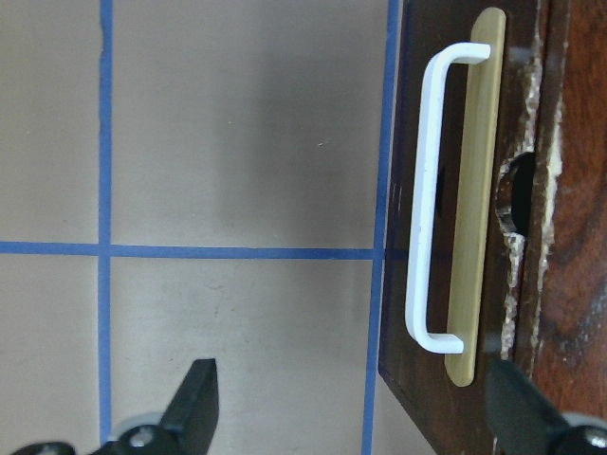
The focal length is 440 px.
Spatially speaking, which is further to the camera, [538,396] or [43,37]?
[43,37]

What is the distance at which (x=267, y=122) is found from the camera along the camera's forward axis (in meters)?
0.382

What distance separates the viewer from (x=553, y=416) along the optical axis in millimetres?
106

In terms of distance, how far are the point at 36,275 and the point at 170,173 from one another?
0.462ft

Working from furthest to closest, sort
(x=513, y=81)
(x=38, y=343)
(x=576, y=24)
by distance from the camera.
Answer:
(x=38, y=343) > (x=513, y=81) > (x=576, y=24)

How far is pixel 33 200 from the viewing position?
1.197ft

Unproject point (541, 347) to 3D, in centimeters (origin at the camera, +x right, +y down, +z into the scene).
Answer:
(10.4, 5.5, 20.0)

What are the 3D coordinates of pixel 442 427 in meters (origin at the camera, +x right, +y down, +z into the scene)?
(0.083, 0.128, 0.281)

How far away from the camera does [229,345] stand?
402 mm

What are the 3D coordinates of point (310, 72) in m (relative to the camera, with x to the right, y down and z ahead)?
(-0.001, -0.133, 0.382)

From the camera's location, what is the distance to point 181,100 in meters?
0.371

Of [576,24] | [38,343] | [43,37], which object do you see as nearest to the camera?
[576,24]

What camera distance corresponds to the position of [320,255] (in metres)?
0.402

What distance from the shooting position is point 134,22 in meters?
0.359

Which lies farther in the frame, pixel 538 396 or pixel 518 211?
pixel 518 211

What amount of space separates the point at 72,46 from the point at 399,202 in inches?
11.59

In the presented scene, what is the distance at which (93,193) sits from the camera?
1.216 feet

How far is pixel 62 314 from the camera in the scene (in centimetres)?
37.9

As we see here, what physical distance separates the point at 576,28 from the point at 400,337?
0.255 m

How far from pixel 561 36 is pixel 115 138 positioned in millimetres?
324

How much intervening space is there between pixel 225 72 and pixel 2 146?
0.622ft

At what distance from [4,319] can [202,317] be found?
0.539 ft
